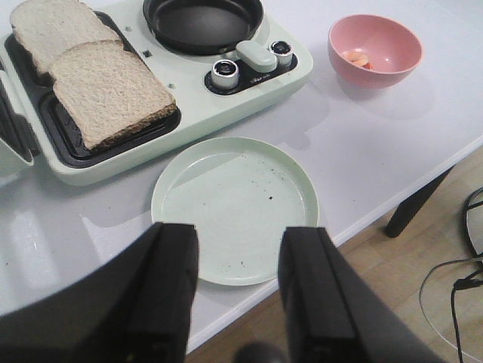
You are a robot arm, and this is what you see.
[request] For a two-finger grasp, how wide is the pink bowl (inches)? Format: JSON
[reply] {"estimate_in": 5.3}
